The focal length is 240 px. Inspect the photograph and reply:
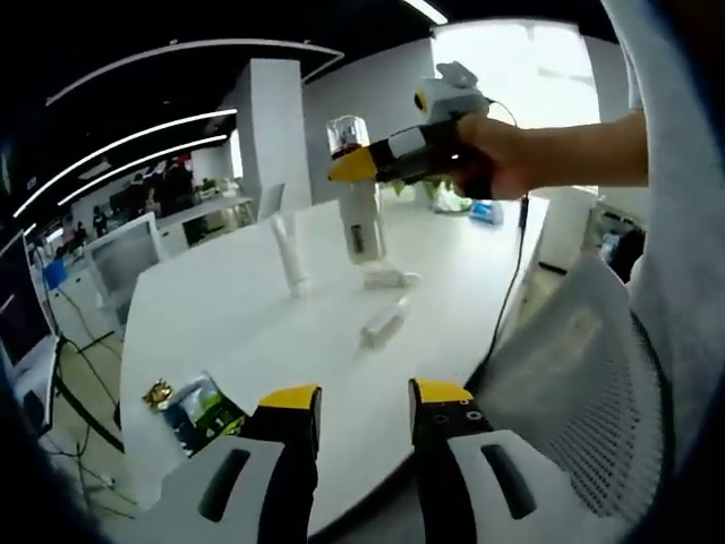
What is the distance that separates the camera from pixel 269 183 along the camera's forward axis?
265.0 cm

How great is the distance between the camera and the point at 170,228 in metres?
1.711

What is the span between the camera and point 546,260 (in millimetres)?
1954

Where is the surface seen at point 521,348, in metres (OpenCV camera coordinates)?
(0.186, 0.093, 0.235)

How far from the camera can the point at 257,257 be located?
2.359 ft

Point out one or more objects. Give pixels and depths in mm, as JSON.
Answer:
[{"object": "printed packet", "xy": [204, 410], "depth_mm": 239}, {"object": "white table", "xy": [227, 317], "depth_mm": 440}, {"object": "white tube", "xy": [292, 258], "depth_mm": 464}, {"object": "bottle", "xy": [363, 221], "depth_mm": 236}]

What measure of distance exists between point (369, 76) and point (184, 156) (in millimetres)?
4346

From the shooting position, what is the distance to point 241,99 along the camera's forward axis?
2.201m

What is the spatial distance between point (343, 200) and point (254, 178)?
9.721 ft

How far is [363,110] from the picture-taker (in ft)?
9.125

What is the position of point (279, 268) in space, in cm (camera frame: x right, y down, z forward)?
(-24.3, -1.0, 63.6)

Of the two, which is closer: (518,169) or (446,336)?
(518,169)

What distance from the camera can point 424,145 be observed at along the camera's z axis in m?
0.188

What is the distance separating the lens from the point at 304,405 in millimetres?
84

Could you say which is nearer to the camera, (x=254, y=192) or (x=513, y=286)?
(x=513, y=286)

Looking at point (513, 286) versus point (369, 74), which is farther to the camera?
point (369, 74)

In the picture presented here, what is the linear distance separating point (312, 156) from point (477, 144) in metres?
4.070

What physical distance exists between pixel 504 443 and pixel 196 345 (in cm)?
49.5
